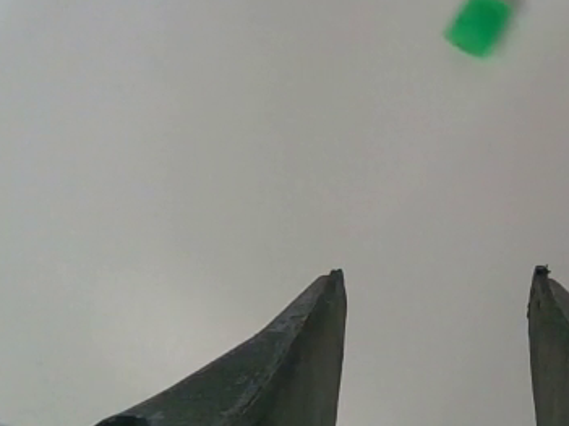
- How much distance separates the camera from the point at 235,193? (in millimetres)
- 415 millimetres.
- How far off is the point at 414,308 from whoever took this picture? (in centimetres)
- 35.6 centimetres.
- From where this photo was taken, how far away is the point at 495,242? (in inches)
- 13.5 inches.
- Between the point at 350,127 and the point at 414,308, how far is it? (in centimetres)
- 10.7 centimetres.
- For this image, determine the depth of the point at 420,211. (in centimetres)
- 36.4 centimetres.
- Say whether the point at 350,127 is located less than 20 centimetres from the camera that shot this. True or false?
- False.
